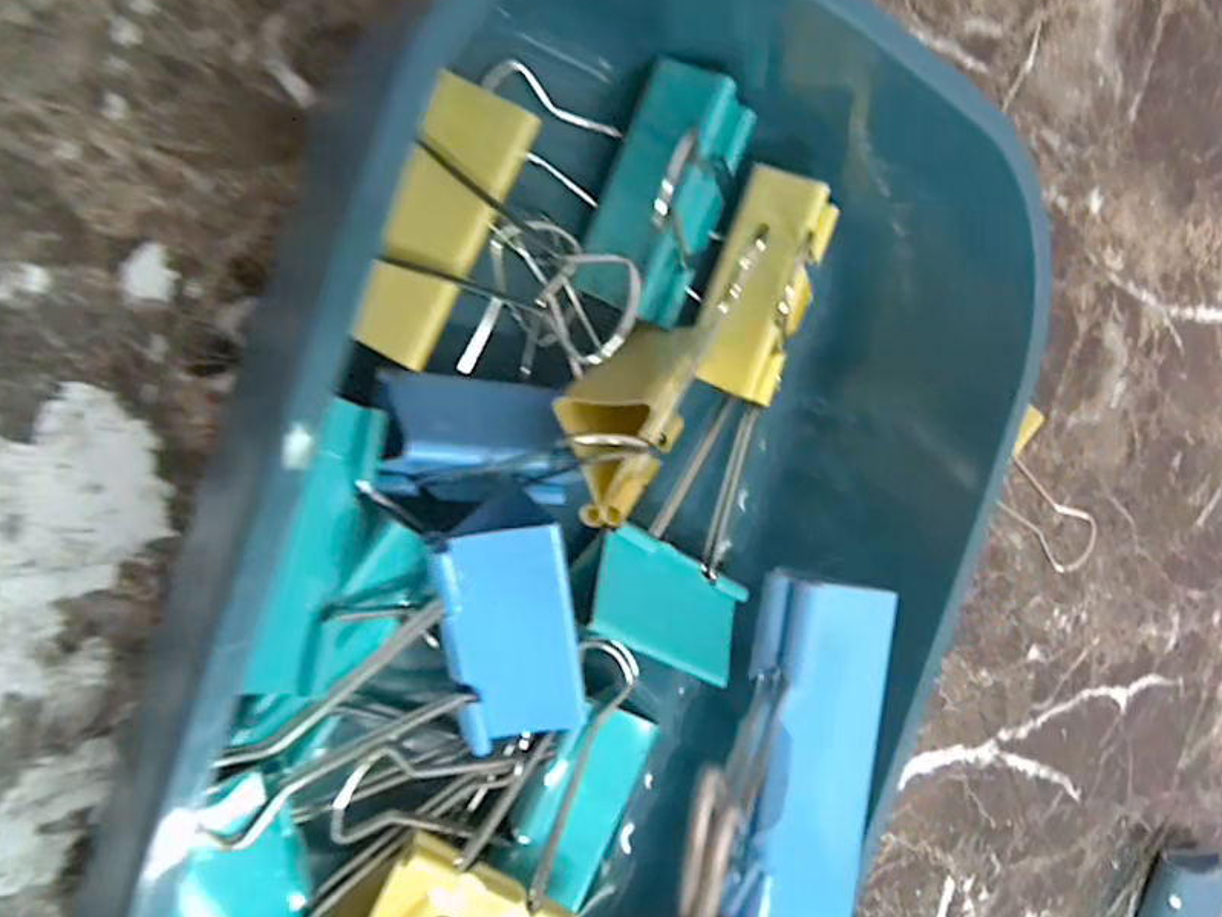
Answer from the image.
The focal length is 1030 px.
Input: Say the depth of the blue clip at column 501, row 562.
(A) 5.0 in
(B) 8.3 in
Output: (B) 8.3 in
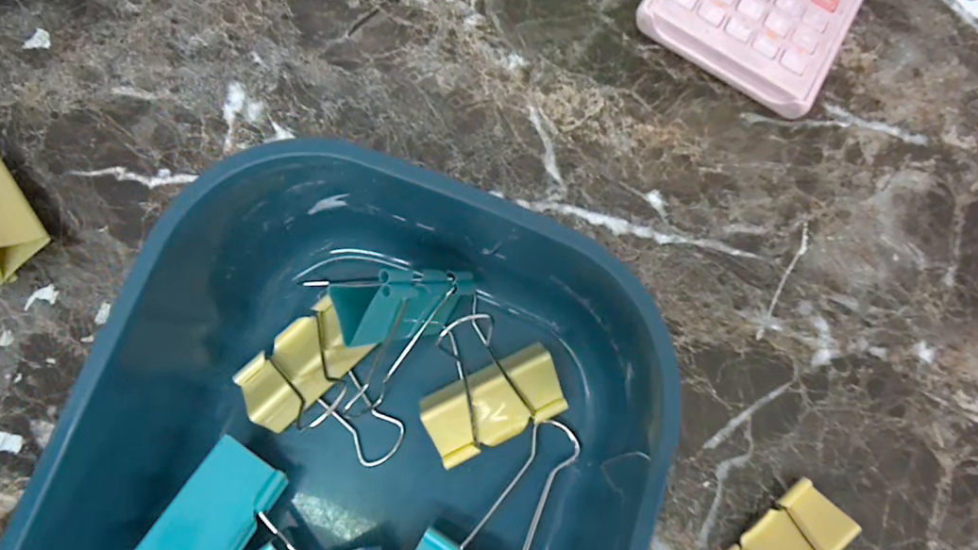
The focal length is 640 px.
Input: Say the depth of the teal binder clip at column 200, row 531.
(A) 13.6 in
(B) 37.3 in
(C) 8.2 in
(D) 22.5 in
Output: (C) 8.2 in
